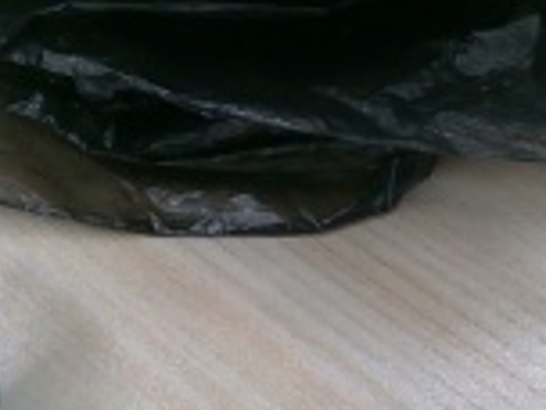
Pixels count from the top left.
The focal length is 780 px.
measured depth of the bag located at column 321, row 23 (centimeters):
9
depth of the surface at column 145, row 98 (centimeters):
10
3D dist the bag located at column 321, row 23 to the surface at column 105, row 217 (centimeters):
4
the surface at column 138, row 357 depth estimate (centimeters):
10
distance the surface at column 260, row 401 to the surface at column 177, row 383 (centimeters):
1
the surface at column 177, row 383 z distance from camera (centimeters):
10
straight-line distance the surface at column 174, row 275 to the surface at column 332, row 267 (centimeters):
2
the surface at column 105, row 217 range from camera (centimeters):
11
